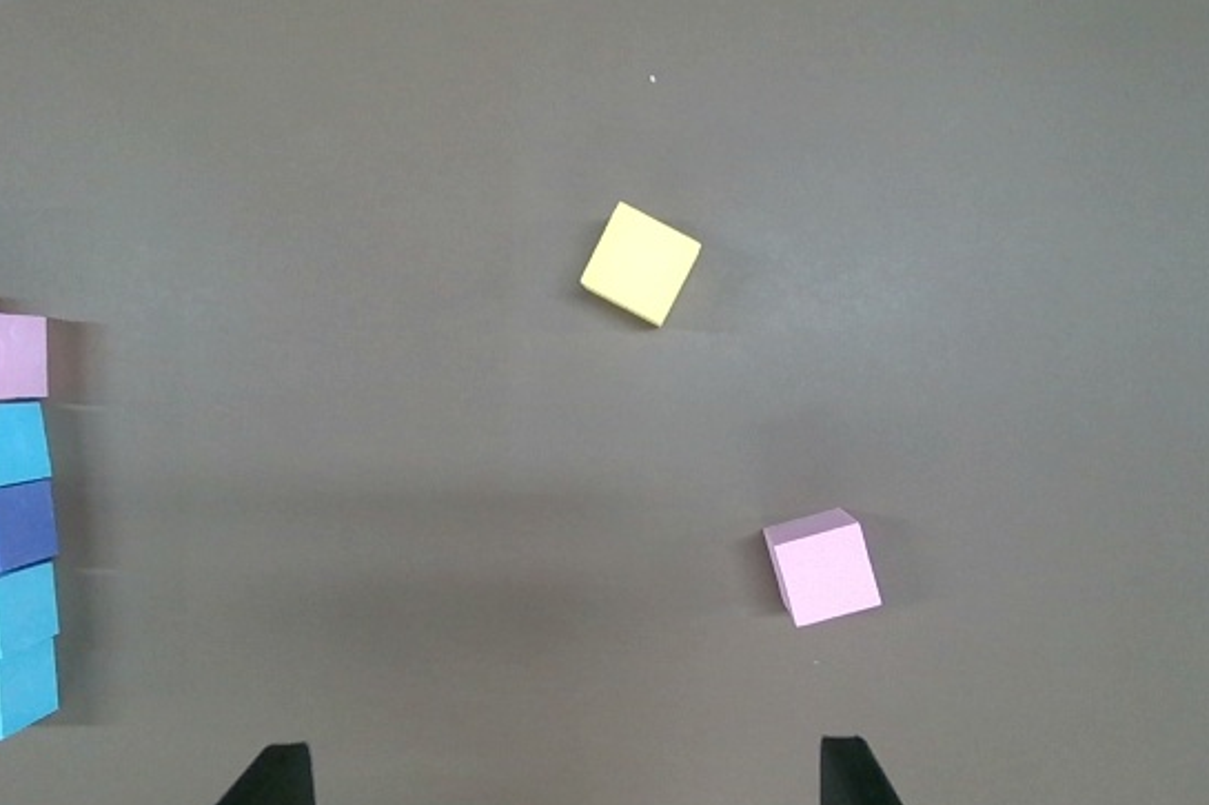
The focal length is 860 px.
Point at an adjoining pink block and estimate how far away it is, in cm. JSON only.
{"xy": [819, 551], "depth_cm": 58.3}
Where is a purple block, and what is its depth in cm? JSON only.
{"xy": [1, 528], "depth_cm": 61.9}
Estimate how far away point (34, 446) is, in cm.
65.0
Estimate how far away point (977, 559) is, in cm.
63.9
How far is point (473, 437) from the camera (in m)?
0.650
